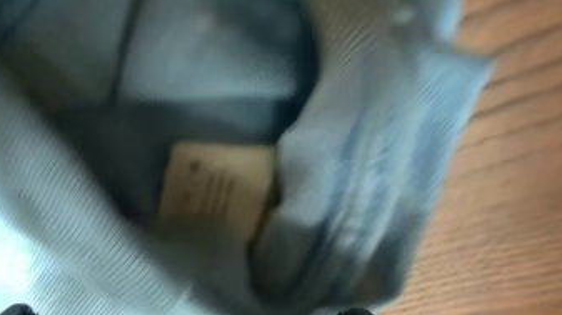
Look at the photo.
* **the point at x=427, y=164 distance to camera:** 16.2 cm
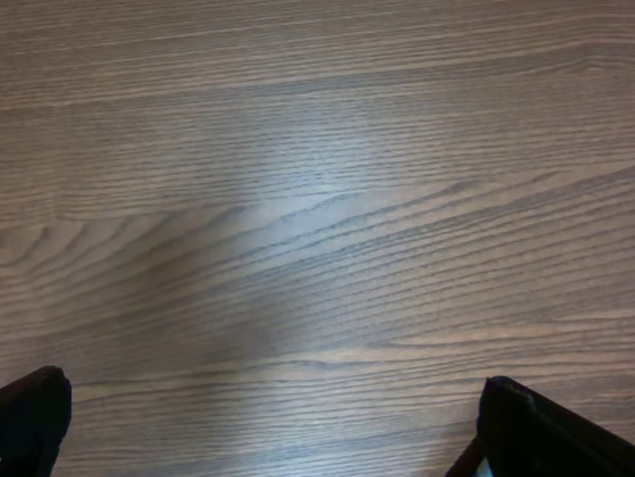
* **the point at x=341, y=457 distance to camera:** 34.1 cm
